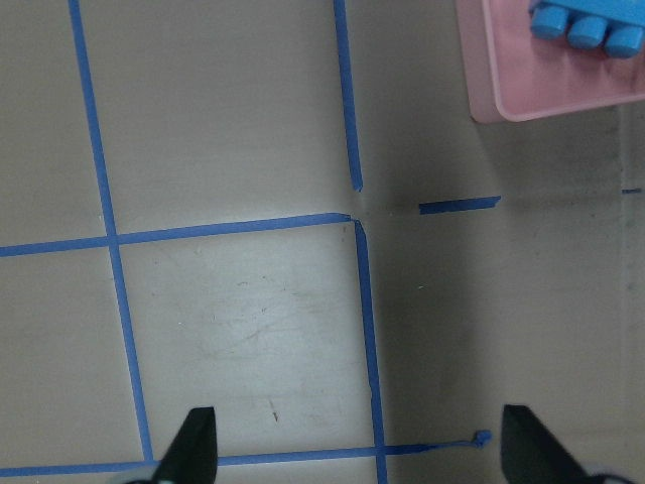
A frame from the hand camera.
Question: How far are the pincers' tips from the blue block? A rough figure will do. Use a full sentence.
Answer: The gap from the gripper tips to the blue block is around 33 centimetres.

